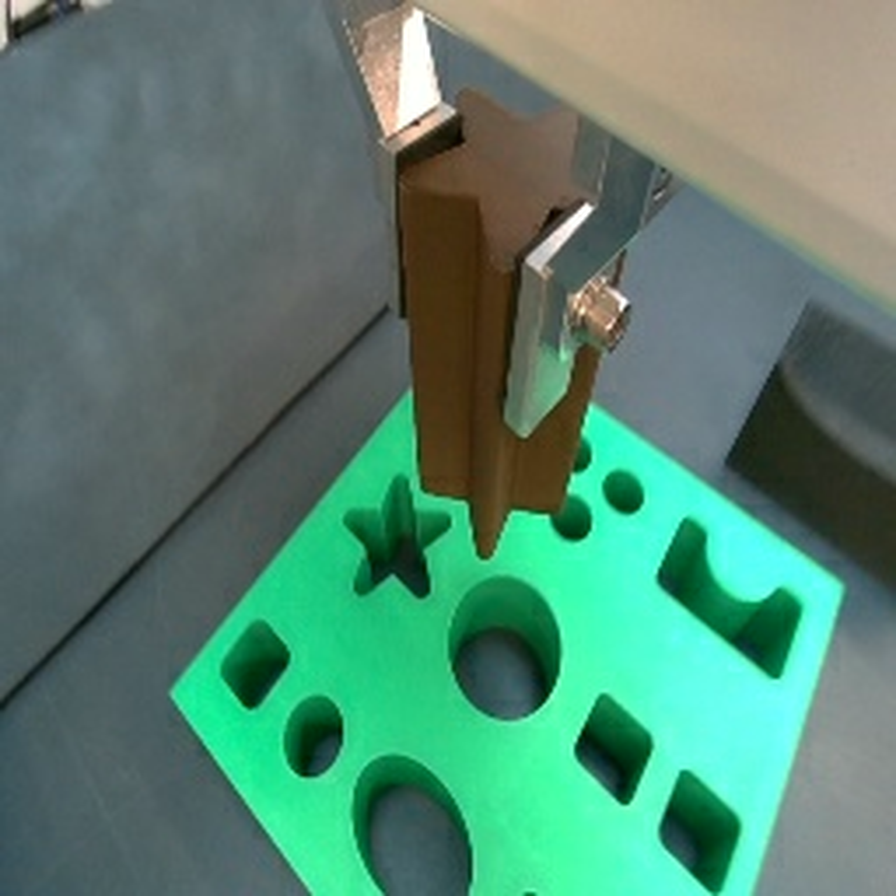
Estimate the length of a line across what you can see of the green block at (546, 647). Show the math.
Real size ≈ 28.8 cm
Edge pixels: (208, 647), (824, 647)
Apparent size = 824 − 208 = 616 px
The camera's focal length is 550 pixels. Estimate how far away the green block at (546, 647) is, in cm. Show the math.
Depth = focal length × real size / apparent size = 550 × 28.8 / 616 = 25.7 cm
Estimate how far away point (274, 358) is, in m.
0.374
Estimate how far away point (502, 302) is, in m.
0.119
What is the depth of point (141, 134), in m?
0.325
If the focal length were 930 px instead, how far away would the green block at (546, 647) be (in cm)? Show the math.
Depth = focal length × real size / apparent size = 930 × 28.8 / 616 = 43.5 cm
